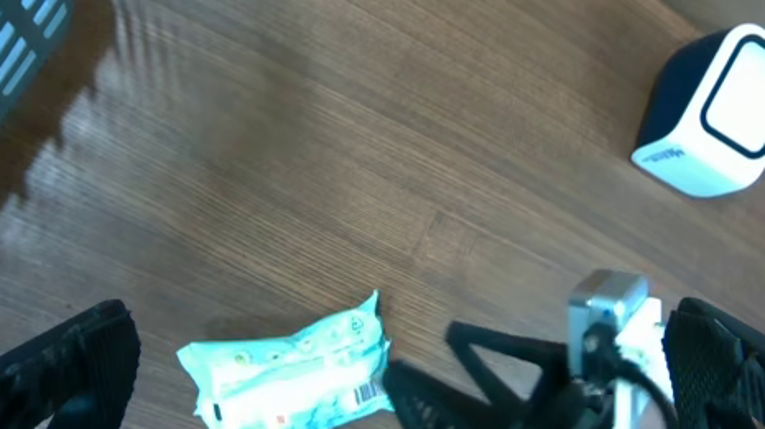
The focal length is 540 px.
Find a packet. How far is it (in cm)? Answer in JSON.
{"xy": [288, 367], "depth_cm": 31.5}
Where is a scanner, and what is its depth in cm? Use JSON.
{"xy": [732, 112], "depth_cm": 40.7}
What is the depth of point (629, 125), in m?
0.46
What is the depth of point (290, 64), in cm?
37.8
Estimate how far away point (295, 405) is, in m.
0.31
